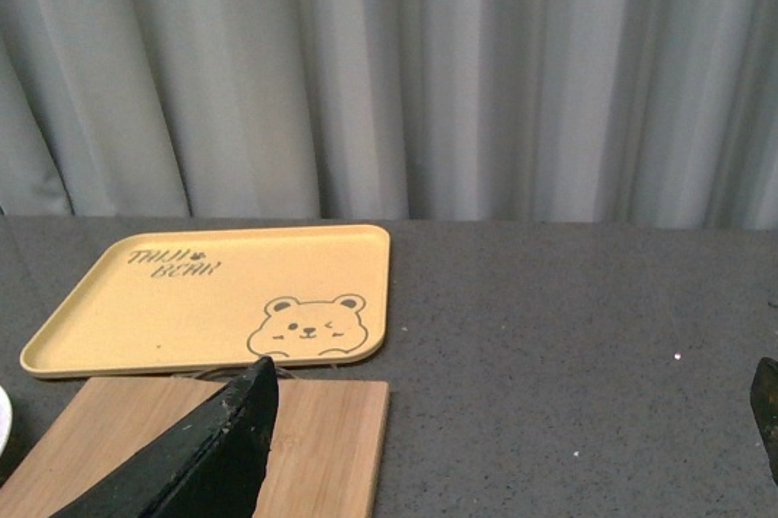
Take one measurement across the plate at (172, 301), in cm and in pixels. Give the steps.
Physical span ≈ 31.0 cm
Opposite edges: (59, 307), (386, 291)
Apparent span = √((386 − 59)² + (307 − 291)²) = 327 px
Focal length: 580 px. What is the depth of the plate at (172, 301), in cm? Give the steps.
Distance = focal length × physical span ÷ apparent span = 580 × 31.0 ÷ 327 = 55.0 cm
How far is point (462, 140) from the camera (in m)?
0.685
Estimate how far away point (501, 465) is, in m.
0.401
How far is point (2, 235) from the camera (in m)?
0.692
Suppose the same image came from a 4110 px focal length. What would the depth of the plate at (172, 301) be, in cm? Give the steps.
Distance = focal length × physical span ÷ apparent span = 4110 × 31.0 ÷ 327 = 389.6 cm
